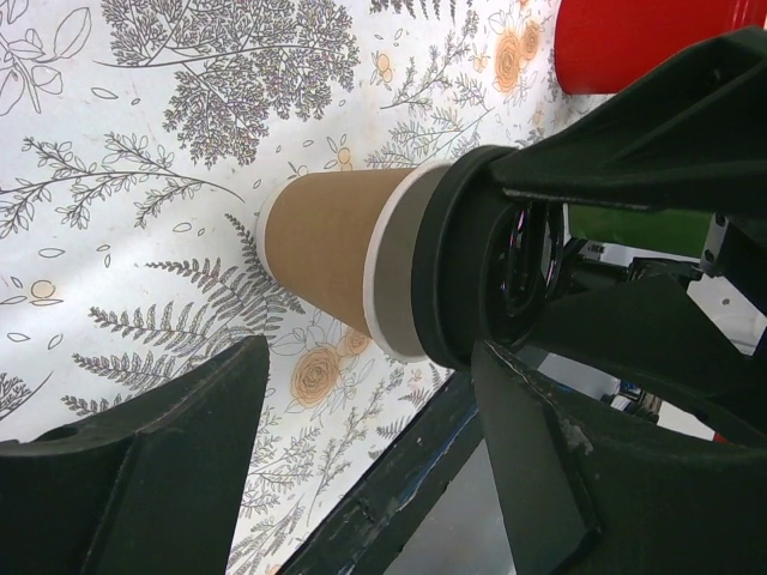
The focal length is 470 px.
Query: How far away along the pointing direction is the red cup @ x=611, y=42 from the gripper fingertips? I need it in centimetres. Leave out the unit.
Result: 34.1
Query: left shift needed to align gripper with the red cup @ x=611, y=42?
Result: nope
